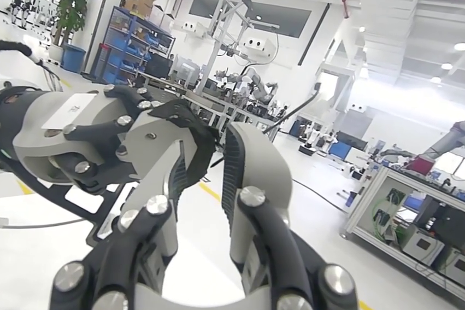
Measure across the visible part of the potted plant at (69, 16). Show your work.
Physical size ≈ 53.6 cm
Opposite edges: (57, 15), (85, 19)
Apparent size = sqrt((85 - 57)^2 + (19 - 15)^2) = 28 px
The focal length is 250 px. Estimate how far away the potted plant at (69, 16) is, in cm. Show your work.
Depth = focal length * physical size / apparent size = 250 * 53.6 / 28 = 478.6 cm
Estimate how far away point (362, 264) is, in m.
2.386
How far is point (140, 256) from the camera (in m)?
0.071
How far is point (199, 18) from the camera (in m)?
6.383
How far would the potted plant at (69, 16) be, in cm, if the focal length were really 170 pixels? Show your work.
Depth = focal length * physical size / apparent size = 170 * 53.6 / 28 = 325.4 cm
